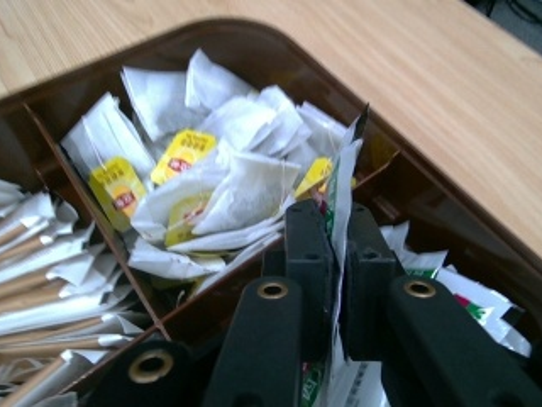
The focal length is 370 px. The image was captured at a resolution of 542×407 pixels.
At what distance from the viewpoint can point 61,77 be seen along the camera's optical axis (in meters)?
0.181

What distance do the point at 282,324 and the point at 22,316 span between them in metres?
0.123

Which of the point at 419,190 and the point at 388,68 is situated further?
the point at 388,68

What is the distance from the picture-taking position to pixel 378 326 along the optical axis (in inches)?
3.01

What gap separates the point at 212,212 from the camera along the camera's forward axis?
0.163 m

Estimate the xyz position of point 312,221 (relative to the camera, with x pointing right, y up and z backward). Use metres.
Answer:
(0.011, -0.005, -0.100)

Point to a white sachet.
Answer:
(341,192)

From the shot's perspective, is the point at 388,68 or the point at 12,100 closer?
the point at 12,100

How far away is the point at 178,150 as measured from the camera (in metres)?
0.184

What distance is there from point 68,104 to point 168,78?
5.1 centimetres

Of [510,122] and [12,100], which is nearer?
[12,100]

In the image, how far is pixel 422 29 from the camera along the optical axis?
0.303 metres

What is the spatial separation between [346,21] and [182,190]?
232 millimetres

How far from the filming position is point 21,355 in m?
0.129

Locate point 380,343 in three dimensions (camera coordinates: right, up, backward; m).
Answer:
(0.023, -0.029, -0.076)

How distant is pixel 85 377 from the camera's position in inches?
4.93

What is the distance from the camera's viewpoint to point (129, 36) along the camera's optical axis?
0.291 meters

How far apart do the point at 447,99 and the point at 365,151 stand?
0.411ft
